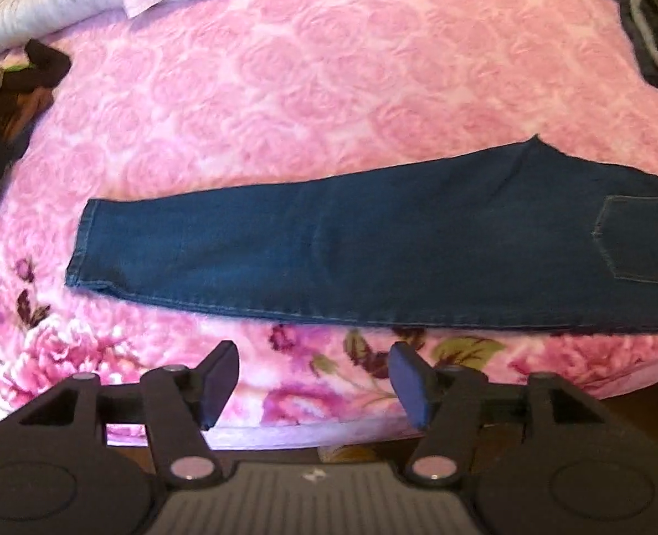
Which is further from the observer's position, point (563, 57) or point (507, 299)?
point (563, 57)

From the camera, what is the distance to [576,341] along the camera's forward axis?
386 mm

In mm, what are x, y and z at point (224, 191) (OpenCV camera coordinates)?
(-130, -94, 495)

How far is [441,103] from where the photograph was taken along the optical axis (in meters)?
0.530

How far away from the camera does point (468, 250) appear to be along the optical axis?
430 mm

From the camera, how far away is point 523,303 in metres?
0.398

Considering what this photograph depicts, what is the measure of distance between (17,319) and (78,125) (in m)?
0.349

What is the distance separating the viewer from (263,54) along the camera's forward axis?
1.970 ft

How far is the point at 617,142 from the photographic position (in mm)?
456

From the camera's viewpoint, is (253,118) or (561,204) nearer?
(561,204)

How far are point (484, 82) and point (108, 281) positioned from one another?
579 mm

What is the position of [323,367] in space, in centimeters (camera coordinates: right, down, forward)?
(-0.5, 9.9, 40.4)

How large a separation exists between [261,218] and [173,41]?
1.459 feet

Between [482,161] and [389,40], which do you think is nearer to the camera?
[482,161]

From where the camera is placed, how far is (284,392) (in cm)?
39.9

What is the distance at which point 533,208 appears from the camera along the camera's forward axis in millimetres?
422

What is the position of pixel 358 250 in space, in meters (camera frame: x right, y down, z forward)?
(0.031, -0.018, 0.447)

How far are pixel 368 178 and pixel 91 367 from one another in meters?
0.395

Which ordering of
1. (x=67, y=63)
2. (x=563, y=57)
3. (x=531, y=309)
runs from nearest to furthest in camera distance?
(x=531, y=309) < (x=563, y=57) < (x=67, y=63)

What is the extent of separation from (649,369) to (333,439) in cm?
37.3

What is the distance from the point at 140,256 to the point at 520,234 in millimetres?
444

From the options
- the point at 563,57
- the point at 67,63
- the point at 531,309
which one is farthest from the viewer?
the point at 67,63

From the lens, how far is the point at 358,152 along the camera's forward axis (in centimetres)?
51.0
